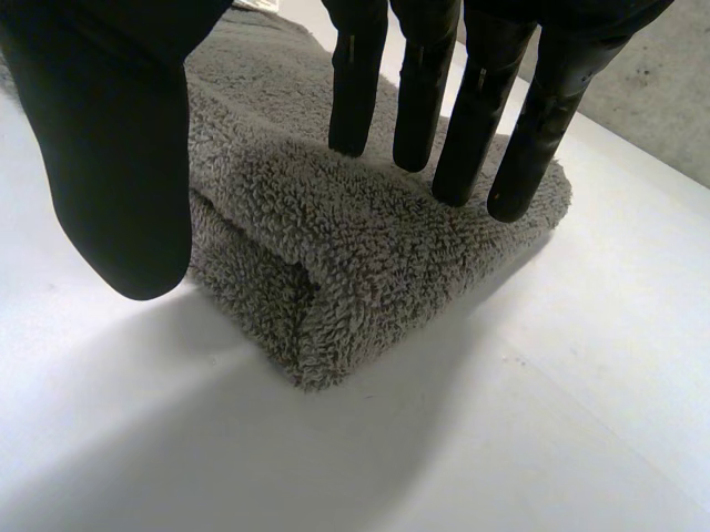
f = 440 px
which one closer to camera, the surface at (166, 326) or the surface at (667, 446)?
the surface at (166, 326)

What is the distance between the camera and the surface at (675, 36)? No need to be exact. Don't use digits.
fifty-two centimetres

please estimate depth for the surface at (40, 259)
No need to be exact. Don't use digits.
thirteen centimetres

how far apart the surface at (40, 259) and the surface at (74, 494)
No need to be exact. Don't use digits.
seven centimetres

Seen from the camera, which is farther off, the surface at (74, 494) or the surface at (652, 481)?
the surface at (652, 481)

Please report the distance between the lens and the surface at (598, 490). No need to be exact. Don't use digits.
fourteen centimetres

